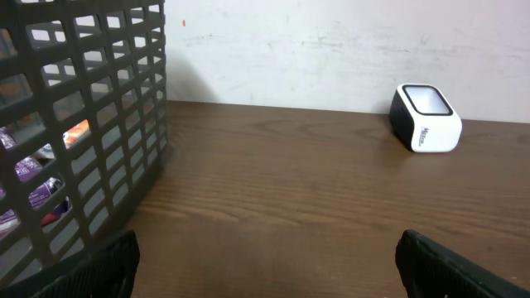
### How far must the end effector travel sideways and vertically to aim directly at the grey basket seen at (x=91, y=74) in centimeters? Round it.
left 13, up 4

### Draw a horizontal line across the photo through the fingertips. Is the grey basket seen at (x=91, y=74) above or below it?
above

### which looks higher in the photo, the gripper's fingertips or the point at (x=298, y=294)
the gripper's fingertips

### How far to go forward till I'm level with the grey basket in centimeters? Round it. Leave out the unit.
13

